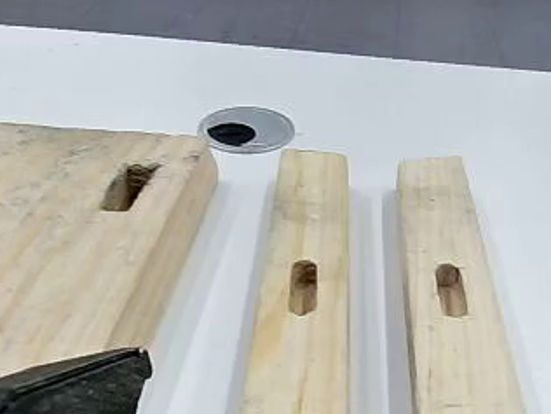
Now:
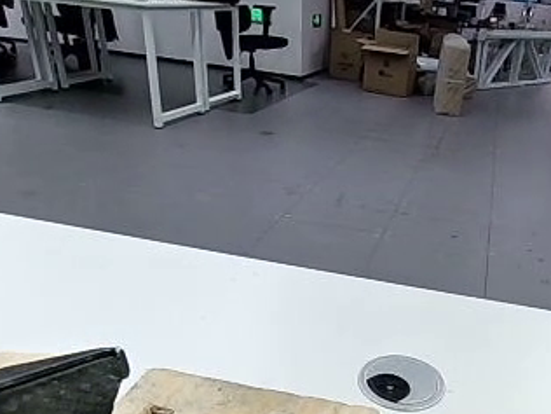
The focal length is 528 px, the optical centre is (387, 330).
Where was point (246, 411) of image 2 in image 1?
[52, 147]
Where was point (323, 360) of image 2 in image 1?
[157, 116]
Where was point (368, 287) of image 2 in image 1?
[213, 50]
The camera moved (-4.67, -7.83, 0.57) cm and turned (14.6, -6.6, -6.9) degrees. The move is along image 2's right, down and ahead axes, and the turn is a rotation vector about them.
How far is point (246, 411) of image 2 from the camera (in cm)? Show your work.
Match in image 1: (52, 147)
Lens distortion: small
With the camera's turn undone = (52, 147) rotated by (-14.6, 6.6, 6.9) degrees = (162, 264)
Parallax in y = 264 - 411 = -147 px
Pixels from centre = 264 - 330 = -66 px
Depth = (focal length * move down - pixels from centre * move ahead) / parallax = (528 * (-7.83) - (-66) * 0.57) / (-147) = (-4134.24 - (-37.62)) / (-147) = -4096.62 / (-147) = 27.9 cm
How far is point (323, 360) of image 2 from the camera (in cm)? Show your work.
Match in image 1: (157, 116)
Lens distortion: small
With the camera's turn undone = (157, 116) rotated by (-14.6, 6.6, 6.9) degrees = (256, 246)
Parallax in y = 246 - 360 = -114 px
Pixels from centre = 246 - 330 = -84 px
Depth = (focal length * move down - pixels from centre * move ahead) / parallax = (528 * (-7.83) - (-84) * 0.57) / (-114) = (-4134.24 - (-47.88)) / (-114) = -4086.36 / (-114) = 35.8 cm
